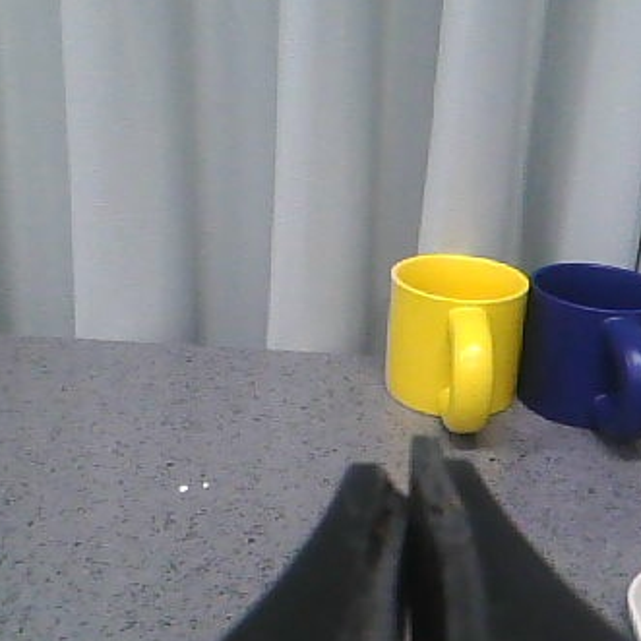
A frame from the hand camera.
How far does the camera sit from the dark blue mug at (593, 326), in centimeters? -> approx. 57cm
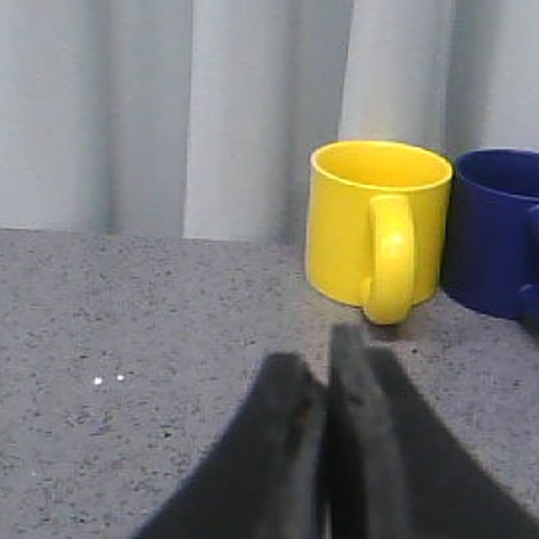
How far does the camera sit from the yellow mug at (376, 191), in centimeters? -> approx. 57cm
